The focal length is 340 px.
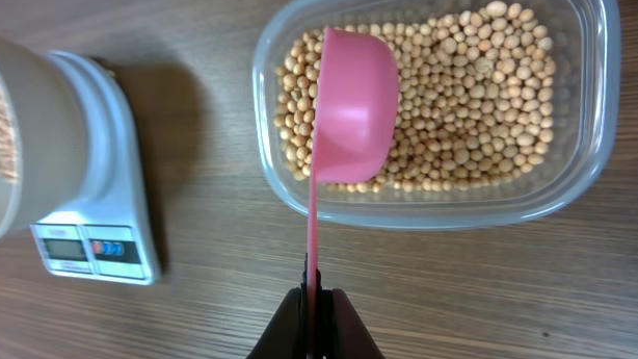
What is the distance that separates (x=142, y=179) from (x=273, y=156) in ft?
0.631

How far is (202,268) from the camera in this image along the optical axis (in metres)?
0.305

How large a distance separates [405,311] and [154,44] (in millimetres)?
298

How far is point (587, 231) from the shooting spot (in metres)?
0.199

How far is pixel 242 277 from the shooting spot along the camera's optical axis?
0.954 ft

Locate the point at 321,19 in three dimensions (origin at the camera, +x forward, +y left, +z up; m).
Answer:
(0.172, -0.001, 0.082)

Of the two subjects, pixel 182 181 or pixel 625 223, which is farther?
pixel 182 181

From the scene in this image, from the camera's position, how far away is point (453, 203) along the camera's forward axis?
0.530 feet

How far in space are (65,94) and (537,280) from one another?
360mm

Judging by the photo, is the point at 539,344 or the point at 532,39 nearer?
the point at 532,39

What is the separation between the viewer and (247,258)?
28.6 centimetres

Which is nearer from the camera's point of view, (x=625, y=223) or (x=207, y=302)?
(x=625, y=223)

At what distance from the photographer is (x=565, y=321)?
0.688 ft

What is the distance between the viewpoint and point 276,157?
183 millimetres

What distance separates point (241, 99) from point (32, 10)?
0.256 meters

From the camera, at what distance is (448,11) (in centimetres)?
17.4

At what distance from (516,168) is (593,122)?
0.149 ft

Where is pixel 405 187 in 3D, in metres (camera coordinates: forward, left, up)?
(0.186, -0.048, -0.005)

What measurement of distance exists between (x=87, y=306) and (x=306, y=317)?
40.3cm

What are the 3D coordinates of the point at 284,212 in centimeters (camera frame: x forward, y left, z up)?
(26.8, 2.8, -2.6)

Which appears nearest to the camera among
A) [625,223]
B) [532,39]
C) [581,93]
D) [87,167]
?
[581,93]

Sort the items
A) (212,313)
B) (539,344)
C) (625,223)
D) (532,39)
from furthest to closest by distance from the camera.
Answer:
(212,313) → (539,344) → (625,223) → (532,39)

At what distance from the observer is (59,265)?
353mm
